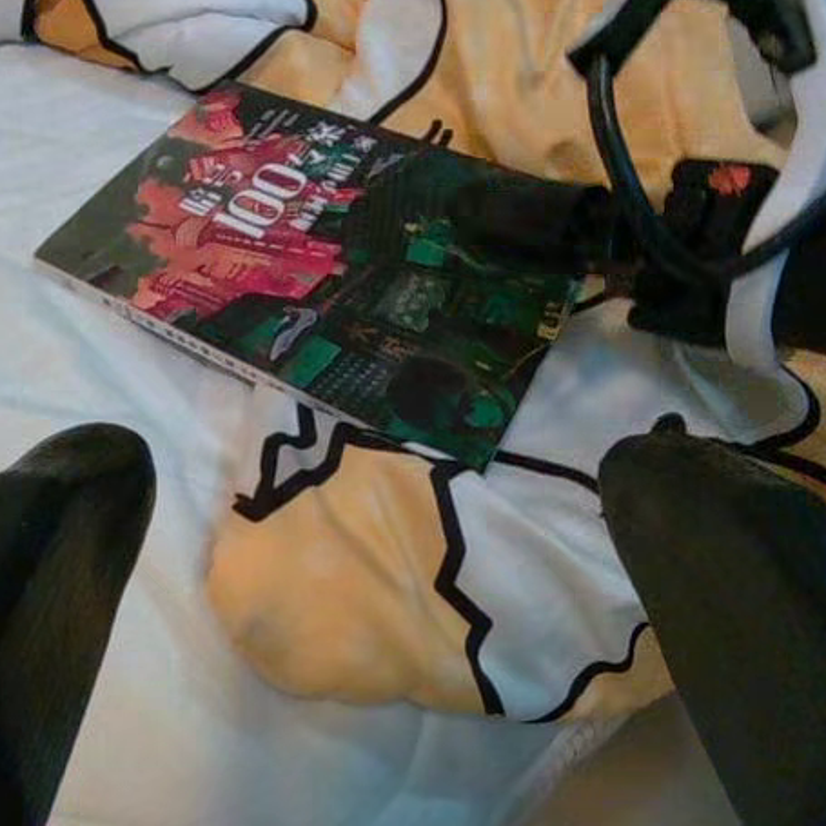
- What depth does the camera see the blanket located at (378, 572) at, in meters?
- 0.224 meters from the camera.
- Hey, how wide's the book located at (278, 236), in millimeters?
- My estimate is 197 millimeters.
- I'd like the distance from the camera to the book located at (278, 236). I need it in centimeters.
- Roughly 30.5 centimeters.
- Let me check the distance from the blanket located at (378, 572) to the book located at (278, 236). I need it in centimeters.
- Approximately 14.8 centimeters.
